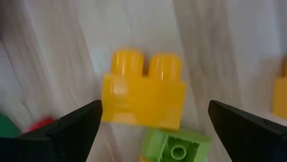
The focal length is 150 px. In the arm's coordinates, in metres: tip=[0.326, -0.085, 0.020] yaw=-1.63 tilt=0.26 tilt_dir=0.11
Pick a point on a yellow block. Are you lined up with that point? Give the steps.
Yellow block: pixel (143, 96)
Where the gripper would land: (157, 107)
Gap right in the picture ≈ -0.011 m
Gap up in the picture ≈ 0.008 m
Picture right, in the arm's axes = (cos(yaw), sin(yaw)) = (cos(-1.63), sin(-1.63)) = (-0.059, -0.998)
Picture up, in the arm's axes = (-sin(yaw), cos(yaw)) = (0.998, -0.059)
Move = gap right · picture right + gap up · picture up = -0.011 · (-0.059, -0.998) + 0.008 · (0.998, -0.059) = (0.009, 0.011) m
Goal = tip + move = (0.326, -0.085) + (0.009, 0.011) = (0.335, -0.074) m
Distance to move = √(0.009² + 0.011²) = 0.014 m
Lined up (within 0.02 m)? 0.014 < 0.02, so yes
